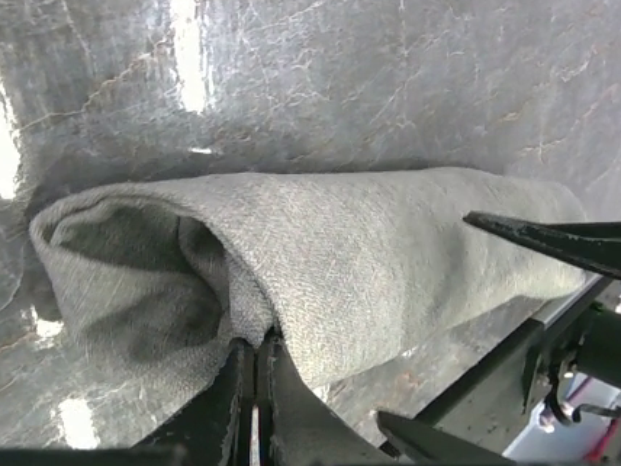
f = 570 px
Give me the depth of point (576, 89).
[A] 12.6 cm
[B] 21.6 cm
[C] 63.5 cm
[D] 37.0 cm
D

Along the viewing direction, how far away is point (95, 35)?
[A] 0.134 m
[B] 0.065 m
A

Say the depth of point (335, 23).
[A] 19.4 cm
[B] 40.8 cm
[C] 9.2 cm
A

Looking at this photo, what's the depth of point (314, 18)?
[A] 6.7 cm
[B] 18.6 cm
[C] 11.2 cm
B

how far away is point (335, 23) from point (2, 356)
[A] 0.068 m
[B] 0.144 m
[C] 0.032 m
B

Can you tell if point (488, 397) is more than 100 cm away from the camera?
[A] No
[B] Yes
A

